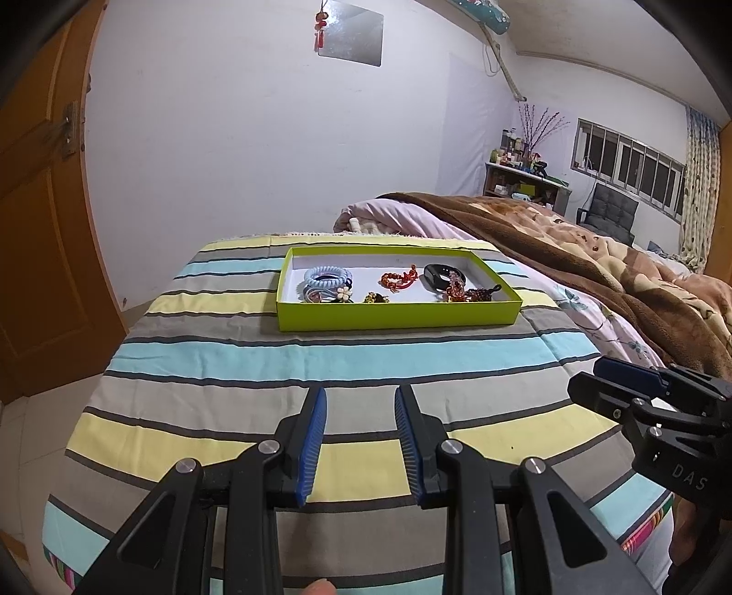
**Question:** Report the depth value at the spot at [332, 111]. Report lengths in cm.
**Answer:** Maybe 113.9 cm.

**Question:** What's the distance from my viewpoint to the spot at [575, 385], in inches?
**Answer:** The spot at [575, 385] sits about 4.9 in away.

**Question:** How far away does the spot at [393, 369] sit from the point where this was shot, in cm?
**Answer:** About 24.9 cm.

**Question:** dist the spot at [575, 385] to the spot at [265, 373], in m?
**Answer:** Around 0.233 m.

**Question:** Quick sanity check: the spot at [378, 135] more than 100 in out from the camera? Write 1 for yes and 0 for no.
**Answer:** 0

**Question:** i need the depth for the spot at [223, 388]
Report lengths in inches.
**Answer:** About 8.4 in.

